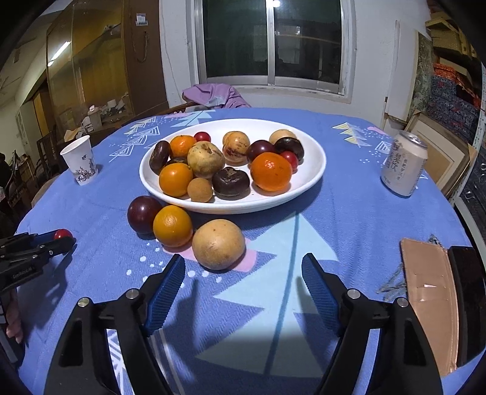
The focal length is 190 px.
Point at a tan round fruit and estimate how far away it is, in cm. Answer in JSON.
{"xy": [218, 244], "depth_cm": 13.8}
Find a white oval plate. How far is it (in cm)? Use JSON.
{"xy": [310, 152], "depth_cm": 25.7}
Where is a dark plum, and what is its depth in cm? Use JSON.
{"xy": [143, 214], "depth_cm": 16.0}
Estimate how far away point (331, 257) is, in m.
0.154
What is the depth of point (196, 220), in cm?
19.3
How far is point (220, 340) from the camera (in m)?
0.108
